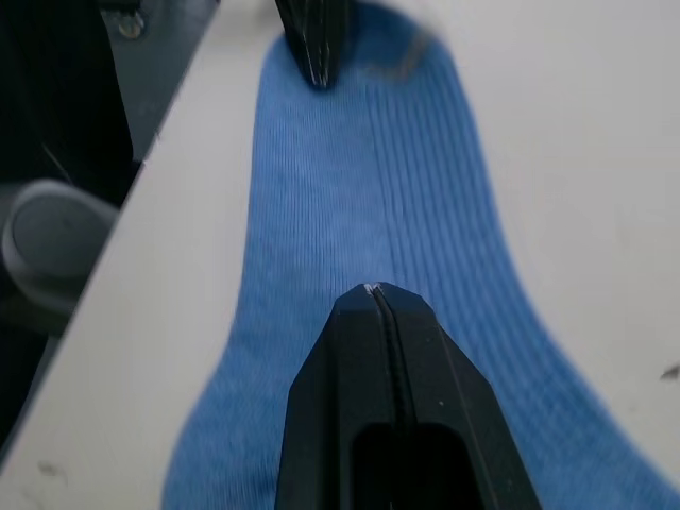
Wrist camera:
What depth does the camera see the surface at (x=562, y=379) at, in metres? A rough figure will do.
Approximately 0.10 m
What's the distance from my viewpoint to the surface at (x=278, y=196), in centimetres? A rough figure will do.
Approximately 14 cm
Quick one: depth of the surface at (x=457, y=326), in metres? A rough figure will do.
Approximately 0.11 m
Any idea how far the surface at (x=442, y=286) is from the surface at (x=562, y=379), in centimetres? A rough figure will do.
Approximately 4 cm
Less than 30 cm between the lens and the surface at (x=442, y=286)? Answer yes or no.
Yes
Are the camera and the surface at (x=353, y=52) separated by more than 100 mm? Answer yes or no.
Yes
